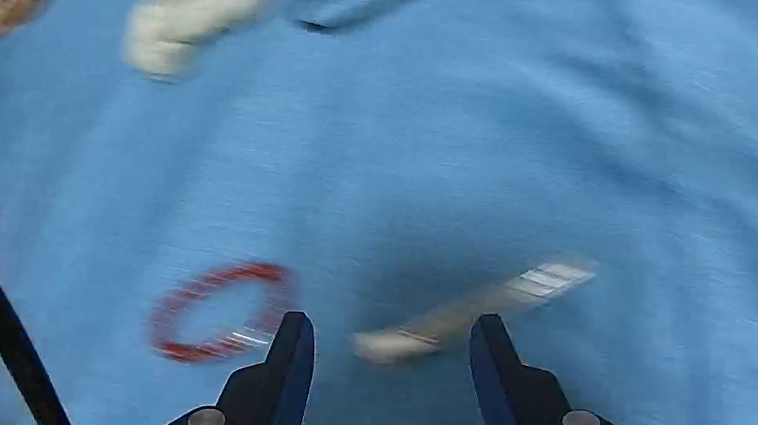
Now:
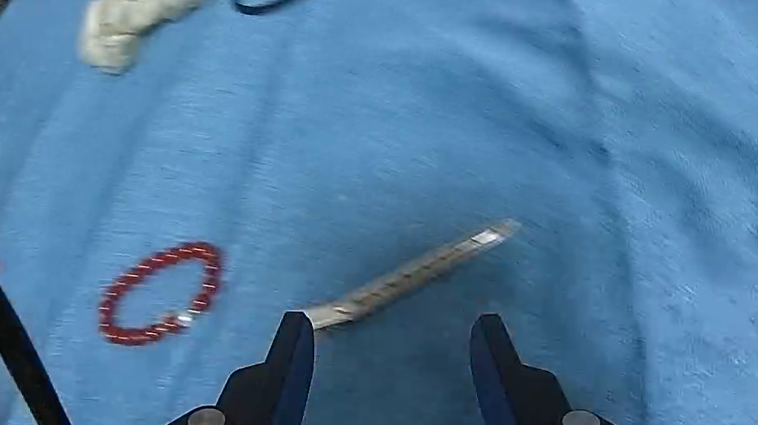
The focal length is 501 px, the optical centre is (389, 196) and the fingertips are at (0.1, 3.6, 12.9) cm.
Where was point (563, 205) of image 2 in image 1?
[631, 242]
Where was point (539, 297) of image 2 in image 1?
[607, 329]
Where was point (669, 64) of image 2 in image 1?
[731, 109]
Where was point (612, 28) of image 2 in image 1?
[678, 71]
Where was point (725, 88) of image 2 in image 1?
out of view
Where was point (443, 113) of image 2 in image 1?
[515, 145]
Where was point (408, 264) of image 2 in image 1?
[483, 295]
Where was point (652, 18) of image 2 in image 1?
[715, 62]
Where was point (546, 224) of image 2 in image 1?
[614, 259]
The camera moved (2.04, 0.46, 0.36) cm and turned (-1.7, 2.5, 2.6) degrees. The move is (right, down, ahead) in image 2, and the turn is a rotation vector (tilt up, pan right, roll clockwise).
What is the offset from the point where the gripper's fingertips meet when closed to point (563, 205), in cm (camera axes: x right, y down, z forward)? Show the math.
Match in image 1: (631, 242)
Lens distortion: too large to triangulate
Depth ≈ 16.1 cm
Right of the camera ≈ 5.8 cm
Down from the camera ≈ 0.3 cm
From the fingertips = (right, down, depth) - fingertips = (5.8, 0.3, 16.1) - (0.1, 3.6, 12.9) = (5.7, -3.3, 3.2) cm
Would closing now pinch that exact spot? no
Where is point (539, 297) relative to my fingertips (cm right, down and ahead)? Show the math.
Match in image 1: (607, 329)
Lens distortion: too large to triangulate
Depth ≈ 15.1 cm
Right of the camera ≈ 4.7 cm
Down from the camera ≈ 3.2 cm
From the fingertips = (right, down, depth) - fingertips = (4.7, 3.2, 15.1) - (0.1, 3.6, 12.9) = (4.6, -0.4, 2.2) cm
Would closing now pinch that exact spot? no
